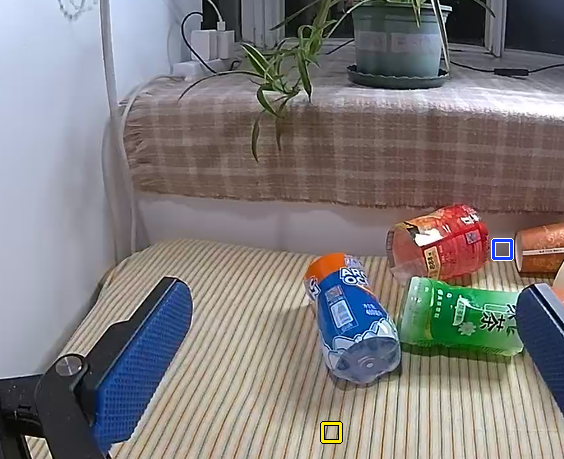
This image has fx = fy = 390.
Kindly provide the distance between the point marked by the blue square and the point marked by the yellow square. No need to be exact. 13in
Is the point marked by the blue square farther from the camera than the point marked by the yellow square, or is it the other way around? the point marked by the blue square
